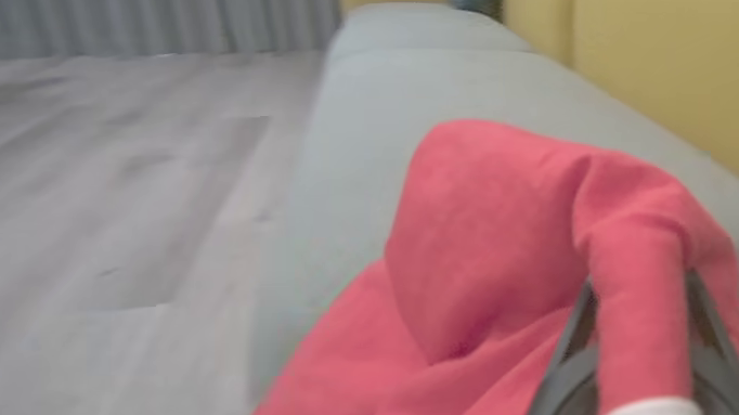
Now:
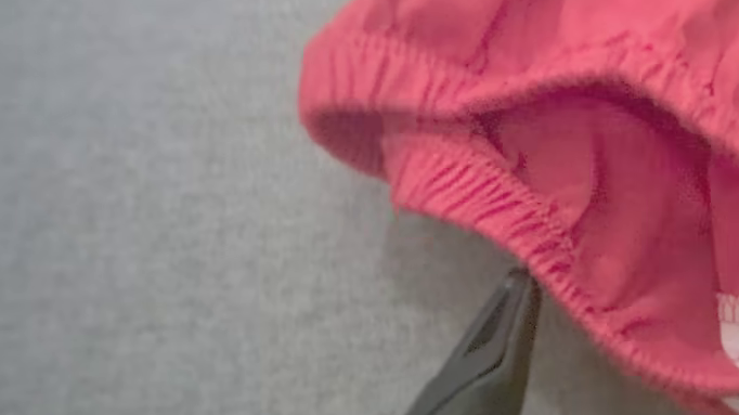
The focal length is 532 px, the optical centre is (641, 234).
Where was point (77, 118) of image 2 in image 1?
out of view
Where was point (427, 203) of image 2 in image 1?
out of view
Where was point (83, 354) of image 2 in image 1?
out of view
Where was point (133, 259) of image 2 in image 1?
out of view
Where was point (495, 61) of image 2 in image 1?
out of view
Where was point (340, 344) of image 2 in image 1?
out of view
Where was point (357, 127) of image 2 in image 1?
out of view
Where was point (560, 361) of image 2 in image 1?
out of view
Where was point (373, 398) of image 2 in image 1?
out of view
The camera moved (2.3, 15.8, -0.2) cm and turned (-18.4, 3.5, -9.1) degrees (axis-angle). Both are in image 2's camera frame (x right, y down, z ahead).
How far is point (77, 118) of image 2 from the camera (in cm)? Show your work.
In image 1: out of view, so can't triangulate
Estimated depth ≈ 13.5 cm
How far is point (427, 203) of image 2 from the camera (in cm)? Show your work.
In image 1: out of view, so can't triangulate
Estimated depth ≈ 10.0 cm
